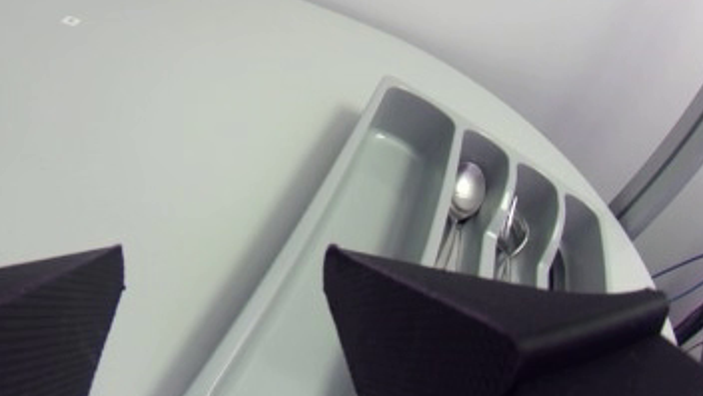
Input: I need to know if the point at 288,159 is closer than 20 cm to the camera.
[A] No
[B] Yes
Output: [A] No
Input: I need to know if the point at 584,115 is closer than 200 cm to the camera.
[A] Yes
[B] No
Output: [A] Yes
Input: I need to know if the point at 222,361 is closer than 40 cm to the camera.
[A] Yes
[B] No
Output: [A] Yes
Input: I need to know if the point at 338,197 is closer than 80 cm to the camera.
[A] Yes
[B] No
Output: [A] Yes
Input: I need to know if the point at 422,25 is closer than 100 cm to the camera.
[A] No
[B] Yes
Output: [B] Yes
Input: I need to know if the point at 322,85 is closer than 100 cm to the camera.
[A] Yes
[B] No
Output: [A] Yes
